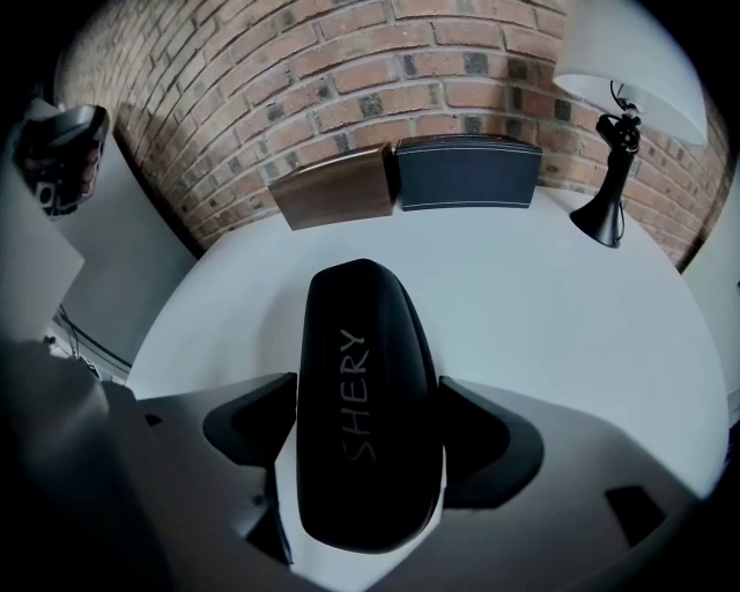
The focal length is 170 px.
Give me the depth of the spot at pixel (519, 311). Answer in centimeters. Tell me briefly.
12.7 cm or so.

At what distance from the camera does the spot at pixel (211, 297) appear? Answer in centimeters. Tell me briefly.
That's 26.6 cm.

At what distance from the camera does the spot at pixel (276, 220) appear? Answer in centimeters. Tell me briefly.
Depth: 40.3 cm.

